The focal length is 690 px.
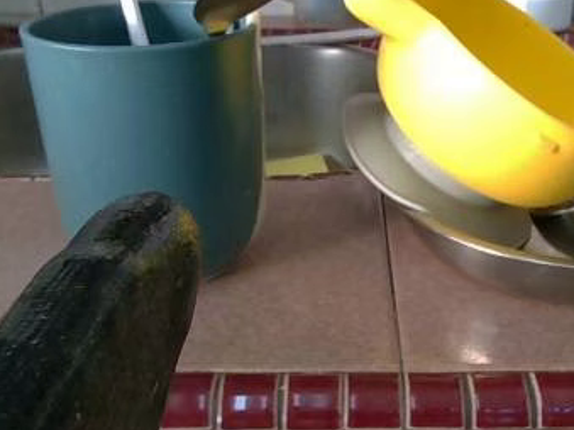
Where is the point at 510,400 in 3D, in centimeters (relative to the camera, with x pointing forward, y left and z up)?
(21.0, -7.0, -5.8)

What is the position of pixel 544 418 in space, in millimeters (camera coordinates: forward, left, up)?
(207, -80, -64)

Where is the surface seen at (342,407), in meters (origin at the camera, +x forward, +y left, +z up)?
(0.215, -0.018, -0.060)

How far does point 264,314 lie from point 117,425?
0.584 ft

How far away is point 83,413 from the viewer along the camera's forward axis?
6.6 cm

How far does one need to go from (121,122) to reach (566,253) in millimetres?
193

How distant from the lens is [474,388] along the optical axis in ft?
0.700

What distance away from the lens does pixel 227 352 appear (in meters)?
0.235

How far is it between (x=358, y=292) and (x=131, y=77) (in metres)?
0.115

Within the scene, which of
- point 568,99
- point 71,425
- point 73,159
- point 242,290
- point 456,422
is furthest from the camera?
point 568,99

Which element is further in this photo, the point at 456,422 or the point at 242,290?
the point at 242,290

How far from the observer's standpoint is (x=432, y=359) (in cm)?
22.5

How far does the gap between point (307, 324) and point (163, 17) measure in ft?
0.459

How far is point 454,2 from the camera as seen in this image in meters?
0.287

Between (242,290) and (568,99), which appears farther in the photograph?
(568,99)

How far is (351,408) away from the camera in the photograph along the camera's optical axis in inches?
8.44

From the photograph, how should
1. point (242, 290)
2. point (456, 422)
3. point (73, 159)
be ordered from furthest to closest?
1. point (242, 290)
2. point (73, 159)
3. point (456, 422)

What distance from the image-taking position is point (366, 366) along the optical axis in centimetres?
22.5

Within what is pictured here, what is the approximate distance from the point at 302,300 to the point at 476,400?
76mm

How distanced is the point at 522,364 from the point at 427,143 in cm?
8.4

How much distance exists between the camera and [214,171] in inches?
9.45

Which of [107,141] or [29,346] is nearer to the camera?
[29,346]

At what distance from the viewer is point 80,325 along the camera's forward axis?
0.069 m
